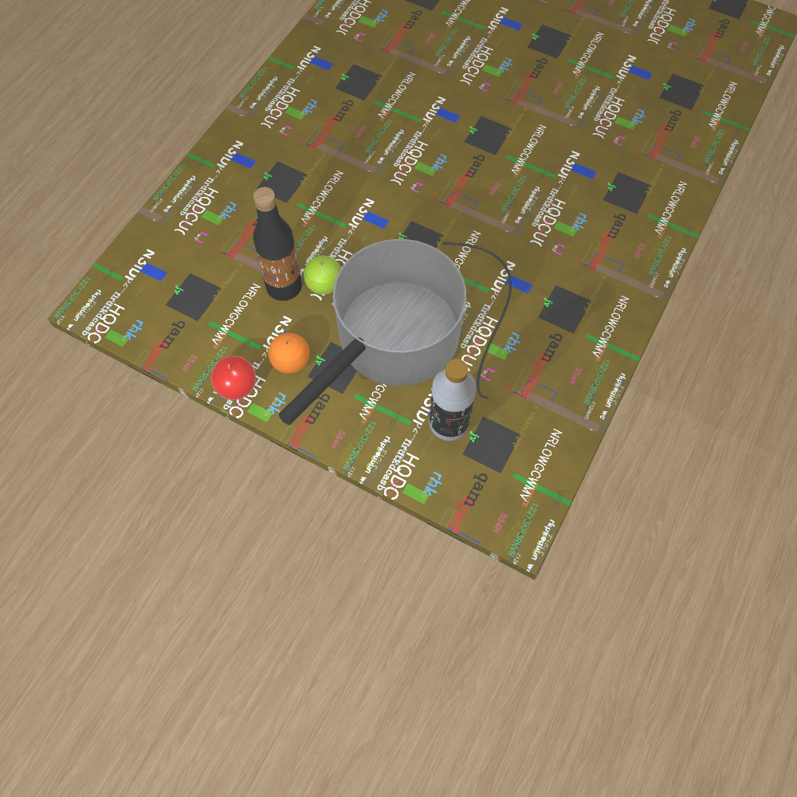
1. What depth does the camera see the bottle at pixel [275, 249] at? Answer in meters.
1.24
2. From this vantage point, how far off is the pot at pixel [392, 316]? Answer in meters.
1.35
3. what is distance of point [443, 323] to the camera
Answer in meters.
1.35
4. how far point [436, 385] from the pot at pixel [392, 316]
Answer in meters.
0.24
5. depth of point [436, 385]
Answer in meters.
1.16
